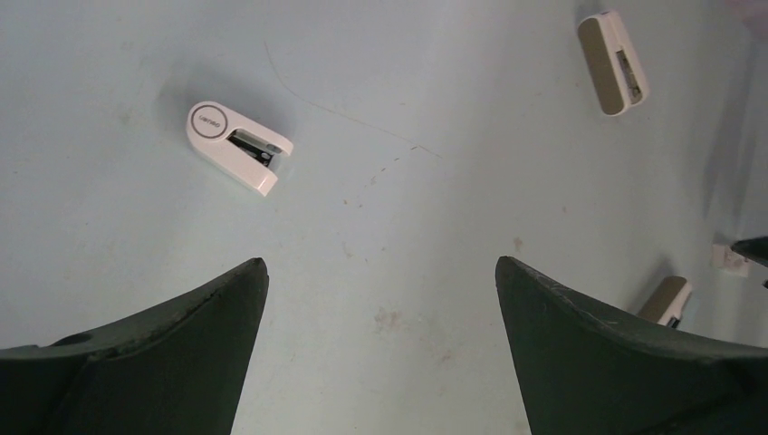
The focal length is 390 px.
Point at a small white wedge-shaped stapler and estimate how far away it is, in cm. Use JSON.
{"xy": [233, 140], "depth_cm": 25.2}
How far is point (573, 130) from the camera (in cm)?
40.4
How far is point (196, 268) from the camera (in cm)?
25.8
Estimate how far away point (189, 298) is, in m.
0.101
